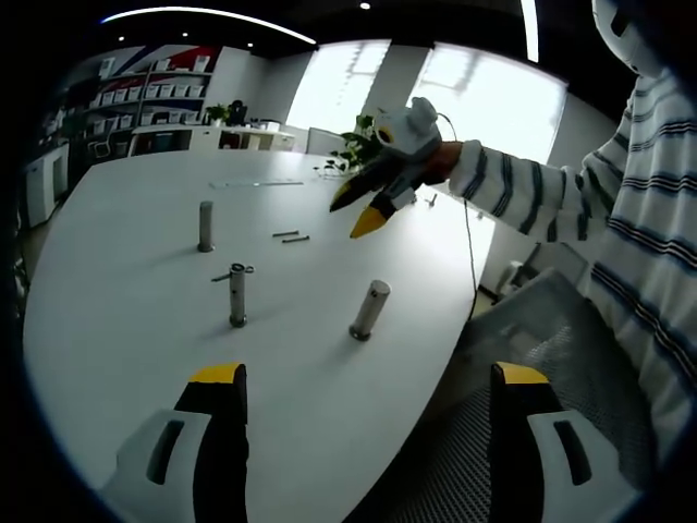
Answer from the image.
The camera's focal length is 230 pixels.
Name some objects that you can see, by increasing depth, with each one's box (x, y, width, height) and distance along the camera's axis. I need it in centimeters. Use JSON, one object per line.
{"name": "metal cylindrical pin", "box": [230, 264, 17, 64], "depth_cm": 18.8}
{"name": "metal cylindrical pin", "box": [348, 280, 43, 61], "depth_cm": 20.6}
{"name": "metal cylindrical pin", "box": [197, 200, 18, 53], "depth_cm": 25.4}
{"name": "green potted plant", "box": [323, 115, 60, 59], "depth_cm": 87.4}
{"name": "green potted plant", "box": [206, 104, 24, 22], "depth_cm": 206.3}

